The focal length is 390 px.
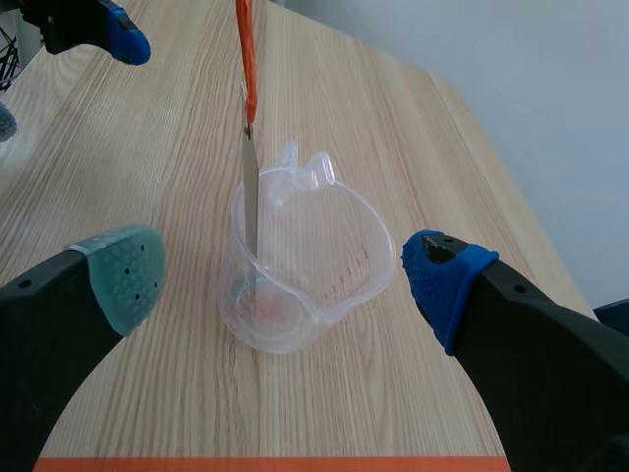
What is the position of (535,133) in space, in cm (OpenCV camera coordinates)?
(42.4, -19.9, 75.3)

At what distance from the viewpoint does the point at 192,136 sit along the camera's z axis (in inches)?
13.43

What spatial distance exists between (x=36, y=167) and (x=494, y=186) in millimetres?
525

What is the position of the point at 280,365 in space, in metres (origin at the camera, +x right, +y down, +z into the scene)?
(-0.025, 0.083, 0.243)

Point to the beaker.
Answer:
(307,264)

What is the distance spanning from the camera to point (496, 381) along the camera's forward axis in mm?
86

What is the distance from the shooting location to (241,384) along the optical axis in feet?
0.738

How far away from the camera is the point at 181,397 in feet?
0.679

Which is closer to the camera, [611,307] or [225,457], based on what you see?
[225,457]

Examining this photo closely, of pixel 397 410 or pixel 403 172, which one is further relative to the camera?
pixel 403 172

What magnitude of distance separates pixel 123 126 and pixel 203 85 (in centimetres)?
11.4

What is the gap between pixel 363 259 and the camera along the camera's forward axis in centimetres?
23.7

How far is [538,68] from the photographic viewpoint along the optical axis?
2.334 ft

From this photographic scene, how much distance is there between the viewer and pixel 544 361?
0.236ft

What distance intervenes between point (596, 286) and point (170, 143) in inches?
30.91

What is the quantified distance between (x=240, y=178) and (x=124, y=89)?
0.134 metres

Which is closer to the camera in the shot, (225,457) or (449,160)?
(225,457)

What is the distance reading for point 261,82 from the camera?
0.450m
